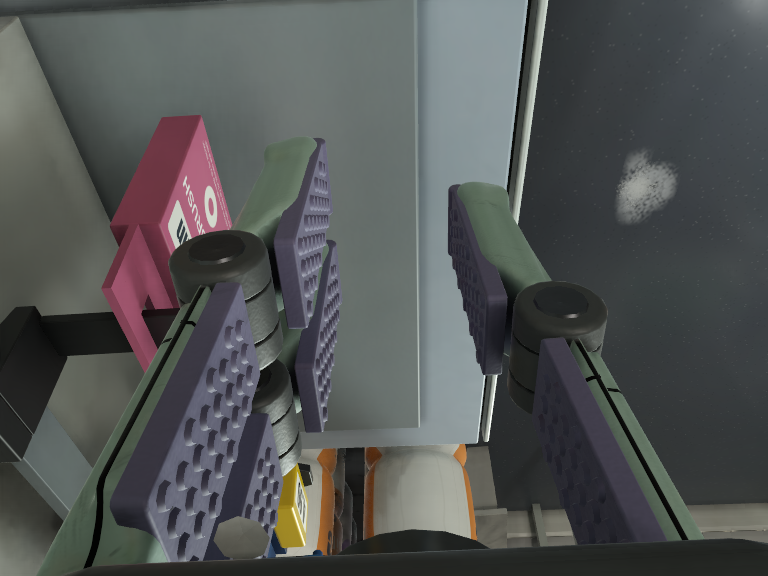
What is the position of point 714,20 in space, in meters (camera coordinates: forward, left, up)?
(1.065, -0.582, 0.471)

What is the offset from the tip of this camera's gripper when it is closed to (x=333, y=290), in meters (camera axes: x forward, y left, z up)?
(0.006, 0.014, -0.007)

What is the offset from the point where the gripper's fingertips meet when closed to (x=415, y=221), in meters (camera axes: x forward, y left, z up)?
(0.220, -0.016, 0.032)

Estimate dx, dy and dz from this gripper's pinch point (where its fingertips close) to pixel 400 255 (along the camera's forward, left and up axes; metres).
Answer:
(0.238, -0.008, 0.014)

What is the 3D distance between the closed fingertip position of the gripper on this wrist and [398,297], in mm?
263

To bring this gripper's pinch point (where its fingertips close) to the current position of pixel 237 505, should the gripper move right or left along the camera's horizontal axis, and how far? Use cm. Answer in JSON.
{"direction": "left", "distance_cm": 2.3}

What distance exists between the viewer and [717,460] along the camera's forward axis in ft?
6.873

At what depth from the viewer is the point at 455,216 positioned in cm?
13.3

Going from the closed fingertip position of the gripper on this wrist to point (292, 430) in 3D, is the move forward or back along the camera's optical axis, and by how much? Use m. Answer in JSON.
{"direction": "back", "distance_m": 0.022}

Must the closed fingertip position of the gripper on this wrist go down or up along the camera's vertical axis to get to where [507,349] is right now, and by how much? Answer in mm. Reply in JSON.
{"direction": "down", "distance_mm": 18}

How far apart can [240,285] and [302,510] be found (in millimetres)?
220

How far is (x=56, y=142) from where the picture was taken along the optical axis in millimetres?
297

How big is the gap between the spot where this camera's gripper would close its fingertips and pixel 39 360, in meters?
0.146

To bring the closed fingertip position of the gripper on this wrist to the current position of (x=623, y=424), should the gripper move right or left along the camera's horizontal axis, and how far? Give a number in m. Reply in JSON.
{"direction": "right", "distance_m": 0.029}

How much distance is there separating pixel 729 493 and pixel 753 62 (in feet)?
5.751

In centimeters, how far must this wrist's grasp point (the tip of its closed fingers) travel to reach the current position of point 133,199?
13.0

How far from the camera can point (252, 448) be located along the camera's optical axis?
0.094 meters

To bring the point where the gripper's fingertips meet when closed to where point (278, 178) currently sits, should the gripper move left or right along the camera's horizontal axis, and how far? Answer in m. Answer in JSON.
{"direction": "left", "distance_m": 0.022}

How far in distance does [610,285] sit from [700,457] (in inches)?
38.29

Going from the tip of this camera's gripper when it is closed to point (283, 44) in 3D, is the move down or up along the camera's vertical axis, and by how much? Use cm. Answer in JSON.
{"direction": "up", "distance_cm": 10.6}
